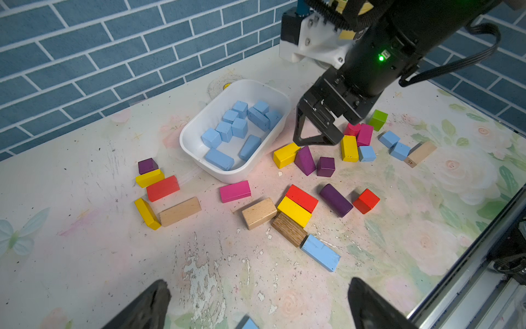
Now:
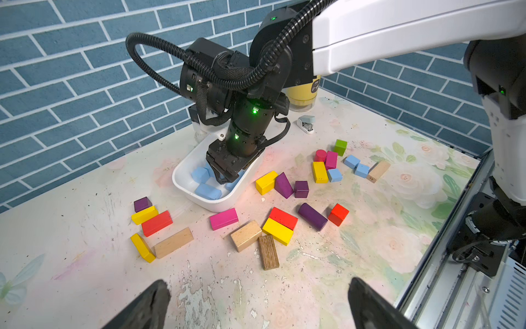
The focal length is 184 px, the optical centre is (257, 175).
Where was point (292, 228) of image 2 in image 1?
[310, 210]
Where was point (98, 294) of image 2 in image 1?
[103, 256]
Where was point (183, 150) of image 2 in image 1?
[193, 108]
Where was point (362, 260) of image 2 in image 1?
[386, 255]
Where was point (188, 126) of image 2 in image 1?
[200, 78]
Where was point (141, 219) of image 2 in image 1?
[146, 182]
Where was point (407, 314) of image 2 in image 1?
[429, 319]
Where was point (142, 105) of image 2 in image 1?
[147, 46]
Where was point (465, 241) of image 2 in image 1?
[513, 249]
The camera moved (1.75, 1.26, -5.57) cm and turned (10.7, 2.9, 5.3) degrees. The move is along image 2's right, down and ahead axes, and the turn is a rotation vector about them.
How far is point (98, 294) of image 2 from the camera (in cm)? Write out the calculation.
Match in image 1: (103, 256)
Lens distortion: small, but non-square pixels can throw off triangulation
Depth ≈ 33.7 cm
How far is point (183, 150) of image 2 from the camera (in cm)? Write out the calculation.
Match in image 1: (193, 108)
Lens distortion: small
Corrected for the turn = (193, 108) rotated by (-10.7, -2.9, -5.3) degrees = (181, 150)
Parallax in x = 181 − 183 = -2 px, too small to triangulate
Depth ≈ 56.3 cm
